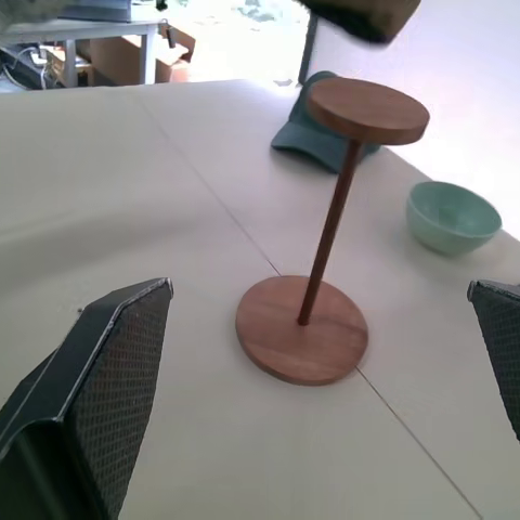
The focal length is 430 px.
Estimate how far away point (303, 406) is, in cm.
39.5
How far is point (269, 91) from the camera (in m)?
0.96
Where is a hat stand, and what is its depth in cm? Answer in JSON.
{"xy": [302, 330], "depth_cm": 45.2}
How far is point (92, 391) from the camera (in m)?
0.06
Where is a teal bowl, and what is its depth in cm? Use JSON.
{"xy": [452, 219], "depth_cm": 63.0}
